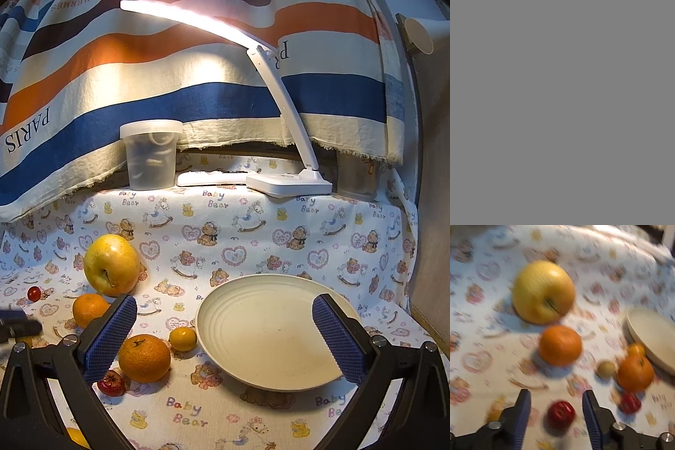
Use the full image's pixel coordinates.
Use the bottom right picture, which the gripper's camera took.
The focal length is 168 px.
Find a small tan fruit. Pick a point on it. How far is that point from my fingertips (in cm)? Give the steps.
Where the fingertips would meet: pixel (554, 394), depth ≈ 13.1 cm
Small tan fruit: pixel (606, 369), depth ≈ 18.8 cm
Ahead = object depth - fingertip depth = 18.8 - 13.1 = 5.7 cm
Right of the fingertips ≈ 6.0 cm
Down from the fingertips ≈ -1.2 cm
Total distance = √(ahead² + right² + down²) = √(5.7² + 6.0² + (-1.2)²) = 8.4 cm
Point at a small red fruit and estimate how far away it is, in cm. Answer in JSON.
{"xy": [560, 413], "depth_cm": 13.5}
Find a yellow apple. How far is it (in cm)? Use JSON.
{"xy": [543, 292], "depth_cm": 19.8}
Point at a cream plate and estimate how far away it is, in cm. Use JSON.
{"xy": [665, 343], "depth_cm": 29.2}
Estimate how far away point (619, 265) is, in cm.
26.0
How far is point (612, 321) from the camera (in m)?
0.304
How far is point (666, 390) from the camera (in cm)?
20.9
